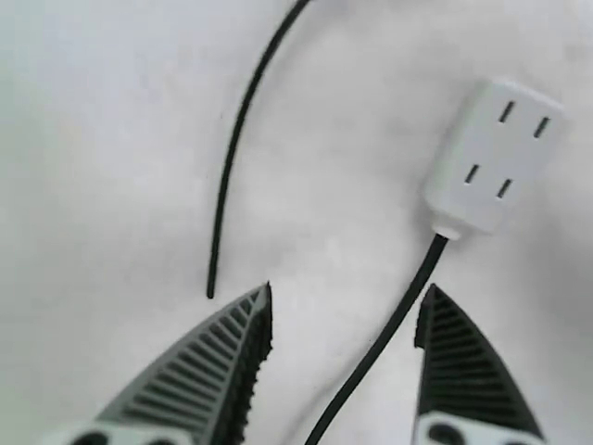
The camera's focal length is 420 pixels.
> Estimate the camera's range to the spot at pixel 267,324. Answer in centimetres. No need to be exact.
12cm
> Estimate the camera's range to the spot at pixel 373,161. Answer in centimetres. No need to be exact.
15cm
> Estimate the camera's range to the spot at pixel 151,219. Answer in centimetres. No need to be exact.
17cm
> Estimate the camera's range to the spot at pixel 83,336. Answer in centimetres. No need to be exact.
19cm
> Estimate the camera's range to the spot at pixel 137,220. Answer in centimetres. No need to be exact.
17cm
